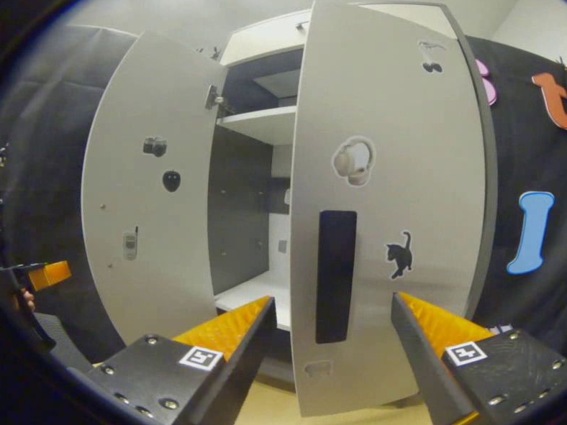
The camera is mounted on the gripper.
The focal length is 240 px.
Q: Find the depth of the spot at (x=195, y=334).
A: 10.2cm.
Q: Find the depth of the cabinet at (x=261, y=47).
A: 36.5cm.
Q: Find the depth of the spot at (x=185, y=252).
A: 39.9cm.
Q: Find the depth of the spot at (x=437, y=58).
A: 19.2cm.
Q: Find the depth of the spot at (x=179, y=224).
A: 38.3cm.
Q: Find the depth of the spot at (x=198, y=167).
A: 40.9cm.
